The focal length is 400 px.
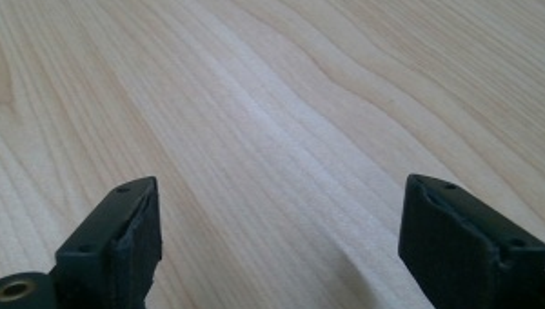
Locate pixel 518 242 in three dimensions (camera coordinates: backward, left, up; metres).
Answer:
(-0.070, -0.042, -0.015)

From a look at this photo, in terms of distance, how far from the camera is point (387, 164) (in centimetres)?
13.9

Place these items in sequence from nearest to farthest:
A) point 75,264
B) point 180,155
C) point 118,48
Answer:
point 75,264
point 180,155
point 118,48

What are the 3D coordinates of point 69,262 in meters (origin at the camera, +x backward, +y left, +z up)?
(-0.061, 0.033, -0.017)

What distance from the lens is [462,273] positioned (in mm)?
76

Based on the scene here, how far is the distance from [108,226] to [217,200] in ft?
0.193

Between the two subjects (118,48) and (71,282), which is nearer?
(71,282)

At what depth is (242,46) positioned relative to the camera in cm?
16.2

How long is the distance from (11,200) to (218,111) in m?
0.075

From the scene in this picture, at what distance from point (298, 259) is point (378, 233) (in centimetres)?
2.7

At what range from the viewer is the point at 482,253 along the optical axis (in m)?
0.071

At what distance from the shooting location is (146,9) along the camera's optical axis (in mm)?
168

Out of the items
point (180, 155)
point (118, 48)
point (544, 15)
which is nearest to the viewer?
point (180, 155)

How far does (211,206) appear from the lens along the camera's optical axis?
126 mm

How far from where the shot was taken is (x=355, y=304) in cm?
11.4

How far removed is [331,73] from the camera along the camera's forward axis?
0.158 meters

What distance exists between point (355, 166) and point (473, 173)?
4.1 cm

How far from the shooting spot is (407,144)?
144mm

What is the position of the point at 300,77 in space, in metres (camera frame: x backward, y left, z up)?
(-0.156, -0.011, 0.030)

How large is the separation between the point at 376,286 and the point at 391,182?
0.118 feet

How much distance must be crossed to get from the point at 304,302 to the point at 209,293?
0.091ft

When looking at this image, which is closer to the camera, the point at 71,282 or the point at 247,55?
the point at 71,282

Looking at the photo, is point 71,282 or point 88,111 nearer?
point 71,282
